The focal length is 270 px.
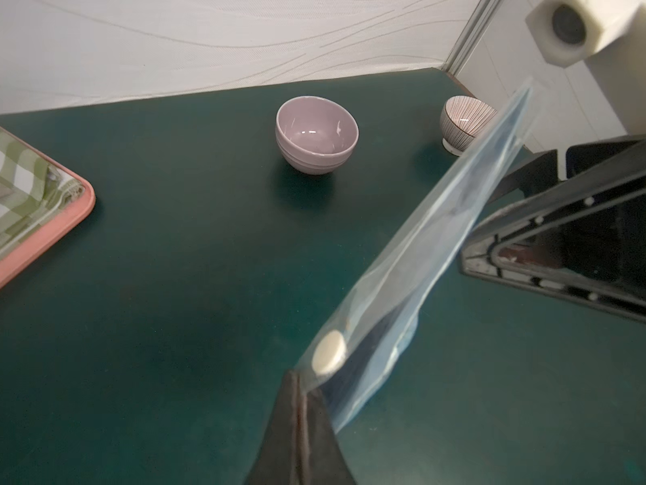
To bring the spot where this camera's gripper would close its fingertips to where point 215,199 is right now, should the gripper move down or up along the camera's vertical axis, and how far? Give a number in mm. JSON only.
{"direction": "up", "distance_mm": 101}

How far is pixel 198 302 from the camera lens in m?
0.273

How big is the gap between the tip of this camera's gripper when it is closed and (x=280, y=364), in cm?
18.5

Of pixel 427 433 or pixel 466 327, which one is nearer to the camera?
pixel 427 433

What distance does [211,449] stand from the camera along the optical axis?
22.2 centimetres

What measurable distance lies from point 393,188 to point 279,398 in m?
0.385

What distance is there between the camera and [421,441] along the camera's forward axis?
10.59 inches

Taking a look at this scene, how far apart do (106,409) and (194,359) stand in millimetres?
74

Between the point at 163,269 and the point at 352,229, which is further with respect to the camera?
the point at 352,229

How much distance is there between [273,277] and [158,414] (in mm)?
156

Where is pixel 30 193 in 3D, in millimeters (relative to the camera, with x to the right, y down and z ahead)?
(-324, -50, 267)

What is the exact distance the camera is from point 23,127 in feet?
1.044

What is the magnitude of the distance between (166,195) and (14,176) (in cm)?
15.8

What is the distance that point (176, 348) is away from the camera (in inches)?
9.77

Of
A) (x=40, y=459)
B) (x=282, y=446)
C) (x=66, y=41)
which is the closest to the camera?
(x=282, y=446)

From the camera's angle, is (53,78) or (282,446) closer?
(282,446)

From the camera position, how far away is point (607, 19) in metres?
0.083

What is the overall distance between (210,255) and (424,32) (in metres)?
0.615

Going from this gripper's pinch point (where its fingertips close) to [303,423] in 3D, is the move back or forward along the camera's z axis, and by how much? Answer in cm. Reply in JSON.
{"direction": "back", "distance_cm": 2.5}

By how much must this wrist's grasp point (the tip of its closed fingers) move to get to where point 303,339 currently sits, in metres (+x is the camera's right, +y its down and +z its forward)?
(-0.012, 0.046, 0.188)

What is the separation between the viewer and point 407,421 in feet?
0.900

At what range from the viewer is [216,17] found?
380 mm

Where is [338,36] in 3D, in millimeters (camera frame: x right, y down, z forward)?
(26, -356, 497)

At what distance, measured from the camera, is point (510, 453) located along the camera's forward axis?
0.937ft

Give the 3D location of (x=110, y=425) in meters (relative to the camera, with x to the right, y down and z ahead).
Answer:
(-0.175, 0.141, 0.210)

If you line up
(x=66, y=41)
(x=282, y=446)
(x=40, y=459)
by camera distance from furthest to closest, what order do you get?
(x=66, y=41), (x=40, y=459), (x=282, y=446)

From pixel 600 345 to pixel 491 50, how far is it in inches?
22.54
